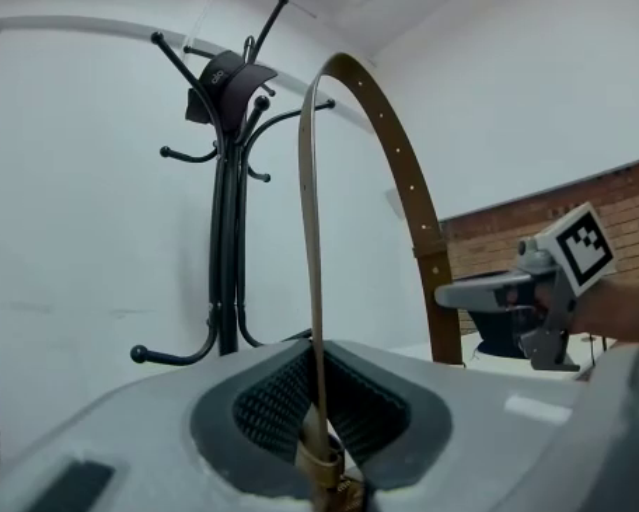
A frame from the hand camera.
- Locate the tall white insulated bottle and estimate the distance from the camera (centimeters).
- This photo doesn't show any tall white insulated bottle.
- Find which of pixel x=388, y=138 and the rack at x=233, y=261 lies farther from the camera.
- the rack at x=233, y=261
